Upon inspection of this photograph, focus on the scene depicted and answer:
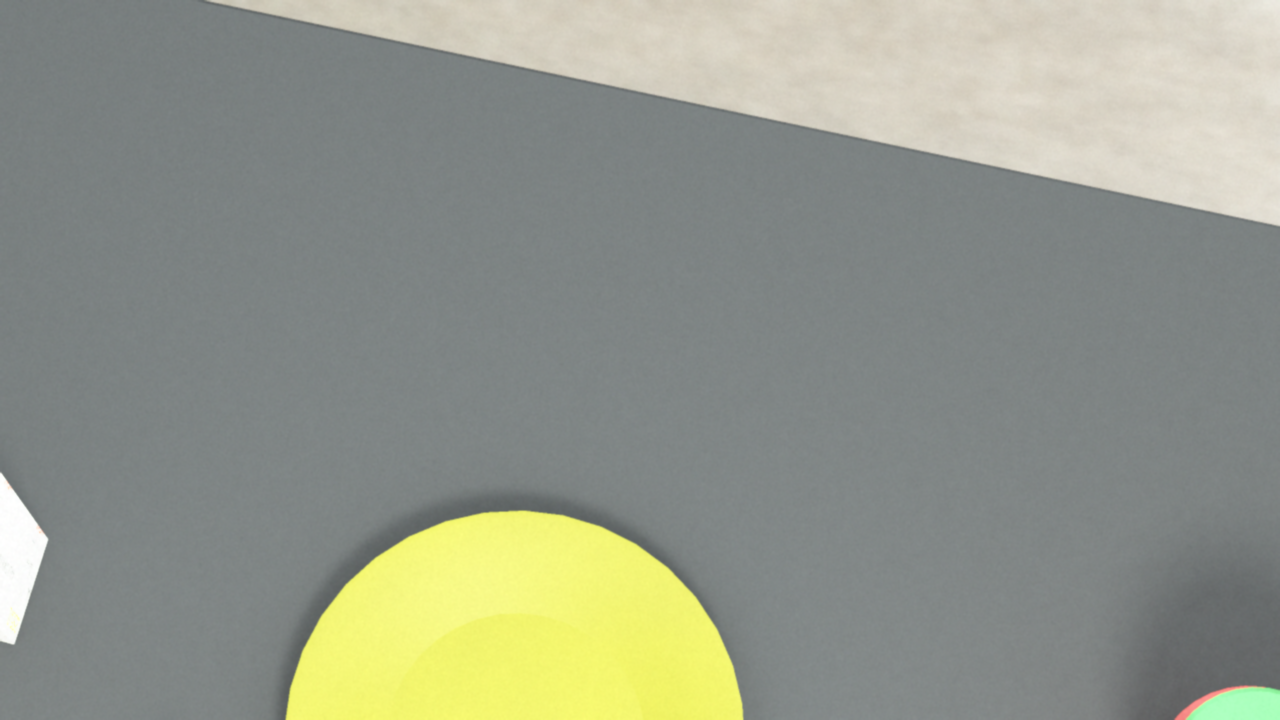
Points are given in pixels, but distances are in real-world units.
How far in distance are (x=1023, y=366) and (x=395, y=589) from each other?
11.92 inches

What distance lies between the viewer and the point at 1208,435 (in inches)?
70.16

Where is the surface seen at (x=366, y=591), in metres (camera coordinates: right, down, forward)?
(-0.121, 0.103, 1.744)

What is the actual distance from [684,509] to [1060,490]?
0.558ft

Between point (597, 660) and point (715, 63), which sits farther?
point (715, 63)

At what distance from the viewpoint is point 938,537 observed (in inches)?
69.69

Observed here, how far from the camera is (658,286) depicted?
1.797 m

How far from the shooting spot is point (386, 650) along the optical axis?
5.731ft

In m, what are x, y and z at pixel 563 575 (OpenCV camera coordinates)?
(-0.034, 0.096, 1.753)

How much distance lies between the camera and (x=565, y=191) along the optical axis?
1.808 meters

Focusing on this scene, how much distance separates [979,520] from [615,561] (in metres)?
0.166

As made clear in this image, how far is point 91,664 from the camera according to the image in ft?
5.753

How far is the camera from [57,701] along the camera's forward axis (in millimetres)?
1749

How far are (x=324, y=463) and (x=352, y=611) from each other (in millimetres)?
74

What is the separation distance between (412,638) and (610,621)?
88 millimetres

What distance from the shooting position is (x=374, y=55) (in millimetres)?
1823

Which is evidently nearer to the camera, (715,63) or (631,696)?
(631,696)

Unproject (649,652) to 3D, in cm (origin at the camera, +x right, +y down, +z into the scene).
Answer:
(0.4, 13.0, 174.7)

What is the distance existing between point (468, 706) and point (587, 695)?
5.3cm

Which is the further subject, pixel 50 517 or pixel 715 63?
pixel 715 63

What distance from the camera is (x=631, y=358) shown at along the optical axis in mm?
1789
